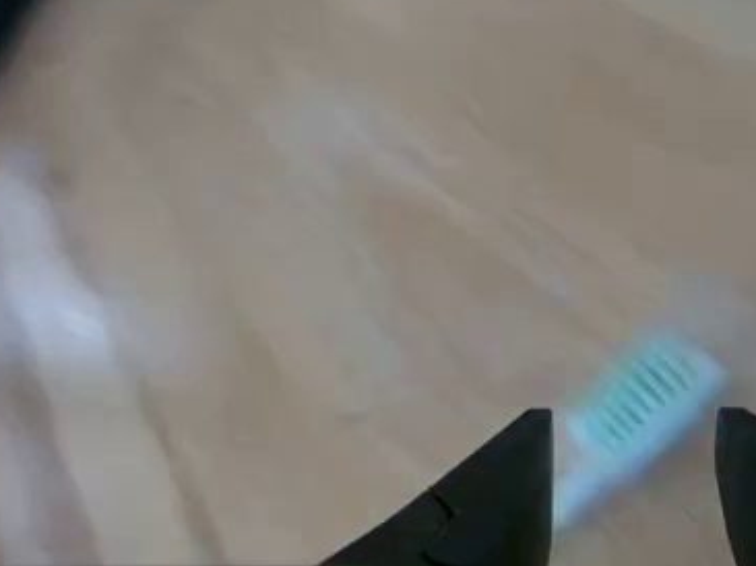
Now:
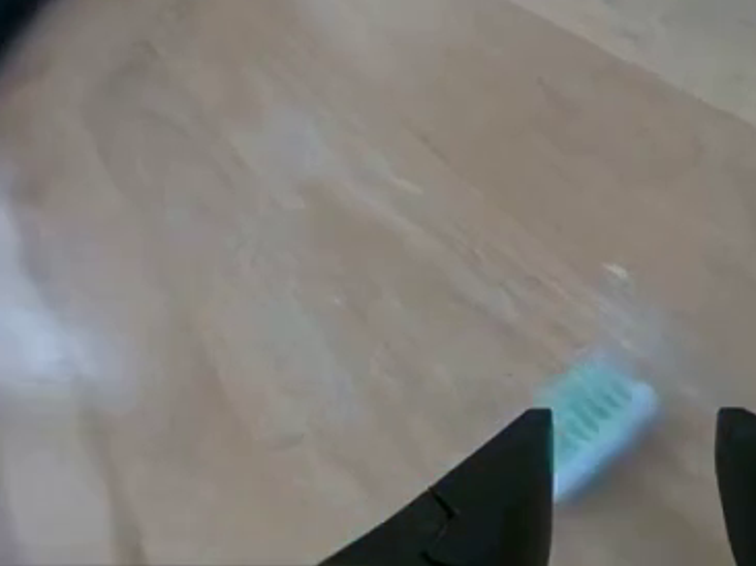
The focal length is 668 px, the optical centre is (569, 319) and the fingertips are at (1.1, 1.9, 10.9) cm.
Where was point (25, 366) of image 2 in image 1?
[75, 353]
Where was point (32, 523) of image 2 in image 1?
[99, 502]
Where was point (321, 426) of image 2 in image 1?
[379, 404]
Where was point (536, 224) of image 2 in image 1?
[586, 198]
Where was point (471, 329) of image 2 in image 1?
[526, 306]
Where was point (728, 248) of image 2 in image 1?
out of view
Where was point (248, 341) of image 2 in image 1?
[299, 324]
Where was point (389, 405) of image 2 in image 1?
[446, 383]
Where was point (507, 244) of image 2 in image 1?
[557, 220]
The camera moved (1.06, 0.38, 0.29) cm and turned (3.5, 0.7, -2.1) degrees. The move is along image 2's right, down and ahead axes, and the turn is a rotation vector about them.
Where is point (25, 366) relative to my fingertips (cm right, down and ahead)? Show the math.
In image 1: (75, 353)
Lens distortion: small
Corrected for the turn = (75, 353) rotated by (-3.5, -0.7, 2.1) degrees = (58, 376)
Parallax in x = 58 - 25 = 33 px
Pixels from centre = 58 - 569 = -511 px
Depth = (focal length * move right - pixels from centre * move ahead) / parallax = (668 * 1.06 - (-511) * 0.29) / 33 = (708.08 - (-148.19)) / 33 = 856.27 / 33 = 25.9 cm
Right of the camera ≈ -21.4 cm
Down from the camera ≈ 1.9 cm
From the fingertips = (right, down, depth) - fingertips = (-21.4, 1.9, 25.9) - (1.1, 1.9, 10.9) = (-22.5, 0.0, 15.0) cm
Between the fingers? no
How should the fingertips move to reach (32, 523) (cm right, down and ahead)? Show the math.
In image 1: (99, 502)
Lens distortion: small
Corrected for the turn = (99, 502) rotated by (-3.5, -0.7, 2.1) degrees = (71, 530)
Parallax in x = 71 - 32 = 39 px
Pixels from centre = 71 - 569 = -498 px
Depth = (focal length * move right - pixels from centre * move ahead) / parallax = (668 * 1.06 - (-498) * 0.29) / 39 = (708.08 - (-144.42)) / 39 = 852.5 / 39 = 21.9 cm
Right of the camera ≈ -17.9 cm
Down from the camera ≈ 6.8 cm
From the fingertips = (right, down, depth) - fingertips = (-17.9, 6.8, 21.9) - (1.1, 1.9, 10.9) = (-19.0, 4.9, 11.0) cm
Between the fingers? no
